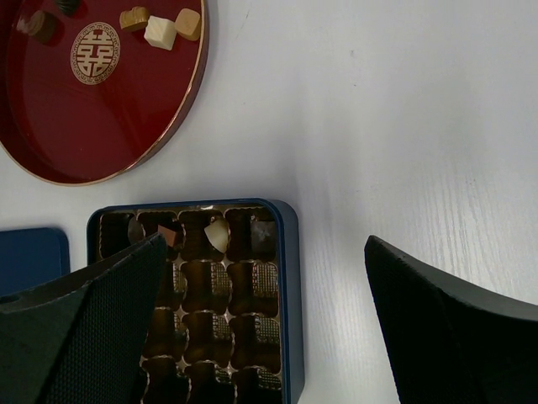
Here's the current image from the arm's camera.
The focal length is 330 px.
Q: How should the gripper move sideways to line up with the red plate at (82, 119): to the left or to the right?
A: left
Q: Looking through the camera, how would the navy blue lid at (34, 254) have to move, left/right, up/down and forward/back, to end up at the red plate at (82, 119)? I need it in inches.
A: right: 2.6 in; up: 6.1 in; back: 0.7 in
